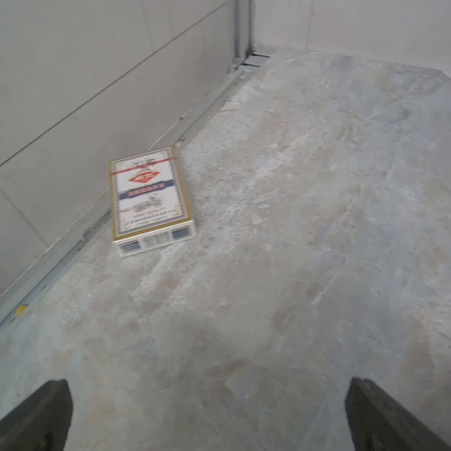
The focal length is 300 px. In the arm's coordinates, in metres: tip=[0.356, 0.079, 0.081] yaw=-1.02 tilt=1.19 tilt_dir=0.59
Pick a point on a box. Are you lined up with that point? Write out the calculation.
Box: at (153, 219)
Where the gripper would land if lowered straight down: (226, 426)
Error right in the picture ≈ -0.048 m
Error up in the picture ≈ 0.115 m
Picture right, in the arm's axes = (cos(yaw), sin(yaw)) = (cos(-1.02), sin(-1.02)) = (0.523, -0.852)
Picture up, in the arm's axes = (-sin(yaw), cos(yaw)) = (0.852, 0.523)
Move = error right × picture right + error up × picture up = -0.048 × (0.523, -0.852) + 0.115 × (0.852, 0.523) = (0.073, 0.101) m
Target = tip + move = (0.356, 0.079) + (0.073, 0.101) = (0.429, 0.180) m
Length of the move = √(0.073² + 0.101²) = 0.125 m
Lined up (within 0.02 m)? 0.125 ≥ 0.02, so no
